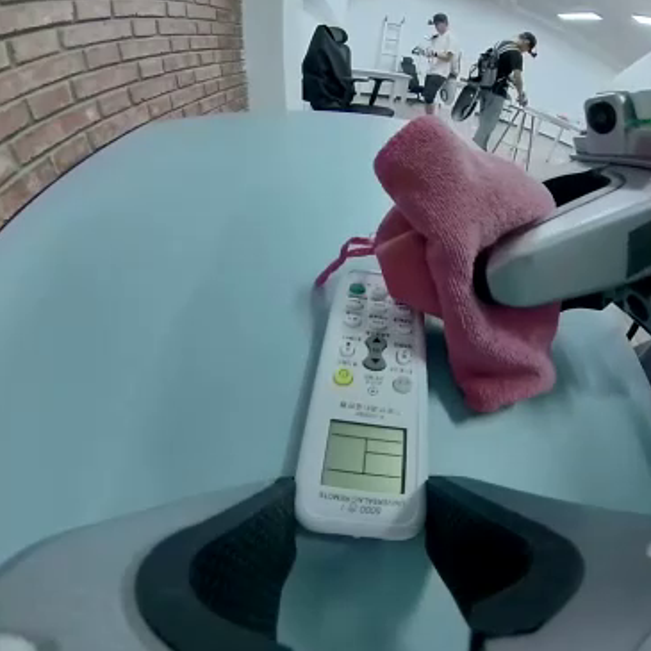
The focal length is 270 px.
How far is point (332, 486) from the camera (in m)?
0.102
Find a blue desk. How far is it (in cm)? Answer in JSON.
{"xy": [141, 311], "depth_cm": 14.3}
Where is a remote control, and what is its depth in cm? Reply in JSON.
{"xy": [370, 400], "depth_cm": 12.0}
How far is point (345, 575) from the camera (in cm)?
8.5
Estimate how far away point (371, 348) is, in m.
0.123
